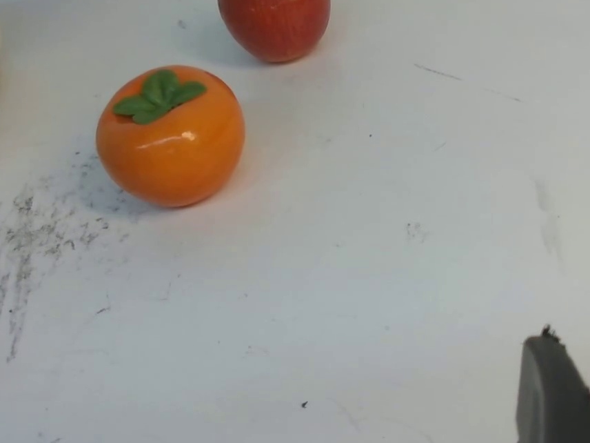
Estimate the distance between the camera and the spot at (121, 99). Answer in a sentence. The depth is 36.6 cm.
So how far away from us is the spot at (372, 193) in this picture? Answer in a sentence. That's 34.6 cm.
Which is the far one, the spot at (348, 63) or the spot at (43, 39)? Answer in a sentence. The more distant is the spot at (43, 39).
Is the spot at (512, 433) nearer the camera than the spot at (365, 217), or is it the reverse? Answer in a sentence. The spot at (512, 433) is closest.
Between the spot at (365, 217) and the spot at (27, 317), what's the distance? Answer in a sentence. That's roughly 18.4 cm.
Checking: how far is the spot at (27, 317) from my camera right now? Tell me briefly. Looks like 34.0 cm.
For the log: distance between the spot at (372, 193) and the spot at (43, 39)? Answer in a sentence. That's roughly 40.7 cm.
